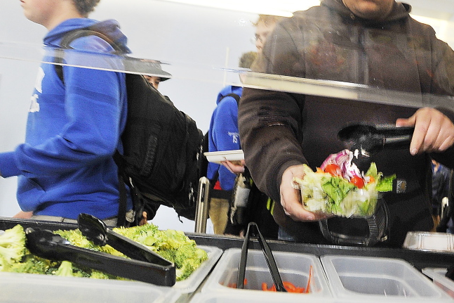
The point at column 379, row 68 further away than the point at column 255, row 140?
no
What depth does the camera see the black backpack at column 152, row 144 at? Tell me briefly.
Around 92.5 cm.
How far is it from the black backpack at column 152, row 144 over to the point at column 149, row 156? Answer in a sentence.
I'd say 2.4 cm.
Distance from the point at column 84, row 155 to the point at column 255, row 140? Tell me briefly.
31.7 cm or so.
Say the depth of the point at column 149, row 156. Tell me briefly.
92.1 cm from the camera.
